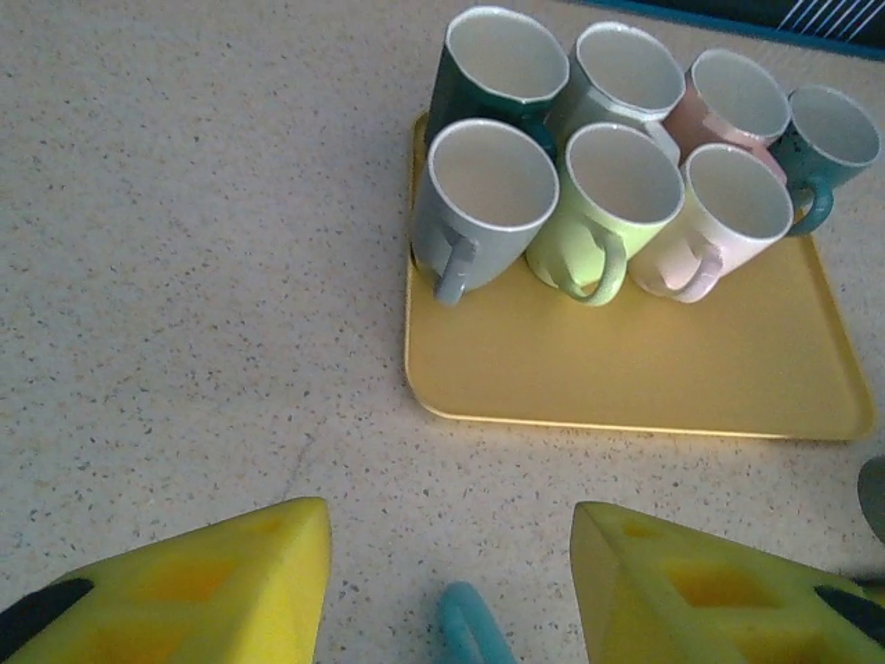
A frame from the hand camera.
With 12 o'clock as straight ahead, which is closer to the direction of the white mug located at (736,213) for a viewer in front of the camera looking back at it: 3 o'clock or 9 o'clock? 9 o'clock
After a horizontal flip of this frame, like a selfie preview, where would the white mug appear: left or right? left
